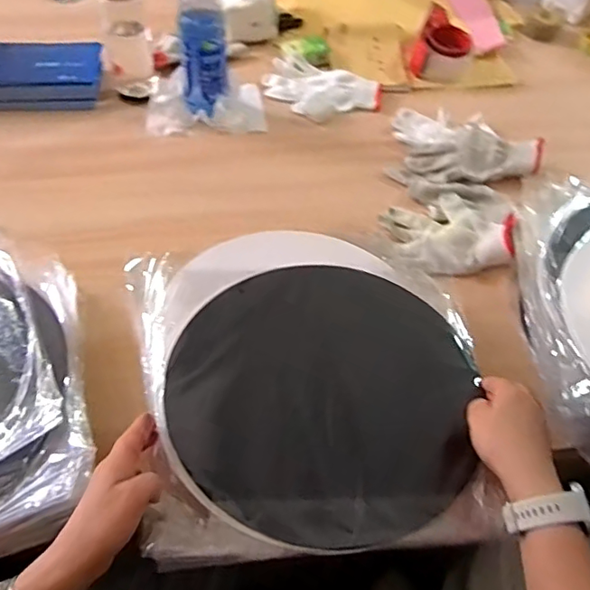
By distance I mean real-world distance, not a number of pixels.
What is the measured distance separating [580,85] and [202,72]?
679mm

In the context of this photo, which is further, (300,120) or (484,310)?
(300,120)

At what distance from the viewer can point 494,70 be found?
99.9cm

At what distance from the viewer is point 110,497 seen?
1.225 feet

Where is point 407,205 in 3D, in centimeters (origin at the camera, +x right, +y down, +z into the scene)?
(15.6, -12.3, 77.4)

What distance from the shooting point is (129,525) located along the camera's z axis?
1.228 ft

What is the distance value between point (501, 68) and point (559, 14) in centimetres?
27.1

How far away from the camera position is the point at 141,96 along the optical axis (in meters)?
0.889

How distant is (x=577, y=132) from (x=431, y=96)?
0.852 feet

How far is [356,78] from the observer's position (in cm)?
94.3

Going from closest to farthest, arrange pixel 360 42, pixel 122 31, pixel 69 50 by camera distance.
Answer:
pixel 122 31, pixel 69 50, pixel 360 42

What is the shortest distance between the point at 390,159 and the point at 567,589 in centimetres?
62.1

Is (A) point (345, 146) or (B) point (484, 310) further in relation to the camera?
(A) point (345, 146)

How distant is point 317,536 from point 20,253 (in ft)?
1.414

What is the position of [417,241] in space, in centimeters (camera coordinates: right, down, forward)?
(15.8, -6.7, 70.9)

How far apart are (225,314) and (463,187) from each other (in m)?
0.417

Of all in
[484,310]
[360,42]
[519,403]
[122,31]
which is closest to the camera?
[519,403]

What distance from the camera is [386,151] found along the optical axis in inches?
33.23

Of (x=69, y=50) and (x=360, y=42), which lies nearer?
(x=69, y=50)

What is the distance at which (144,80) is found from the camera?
0.881 meters

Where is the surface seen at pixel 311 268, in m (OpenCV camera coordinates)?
(0.018, -0.028, 0.606)

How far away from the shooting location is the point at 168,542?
0.425m

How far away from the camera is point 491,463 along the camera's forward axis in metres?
0.426
